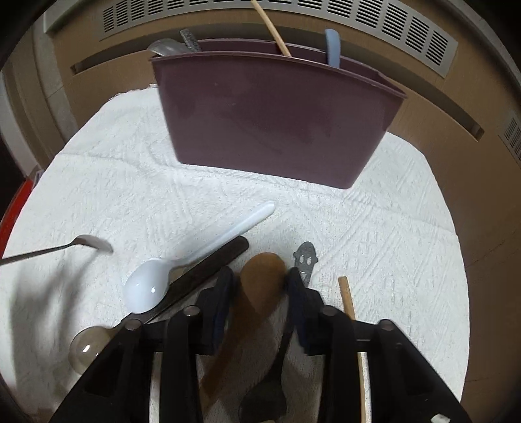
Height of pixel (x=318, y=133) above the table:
5.2 centimetres
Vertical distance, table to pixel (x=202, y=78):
8.4 centimetres
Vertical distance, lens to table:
12.9 centimetres
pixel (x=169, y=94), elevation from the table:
7.2 centimetres
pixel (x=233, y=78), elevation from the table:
8.5 centimetres
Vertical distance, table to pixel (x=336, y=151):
3.9 centimetres
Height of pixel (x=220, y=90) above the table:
7.5 centimetres
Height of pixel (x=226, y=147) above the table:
2.4 centimetres
